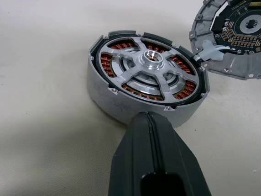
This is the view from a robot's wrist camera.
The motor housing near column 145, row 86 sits 0.122 m from the camera.
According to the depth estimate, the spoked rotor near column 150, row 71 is 0.129 m from the camera.
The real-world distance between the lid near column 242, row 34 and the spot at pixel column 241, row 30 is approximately 0.003 m.
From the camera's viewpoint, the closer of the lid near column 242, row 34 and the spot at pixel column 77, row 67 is the lid near column 242, row 34.
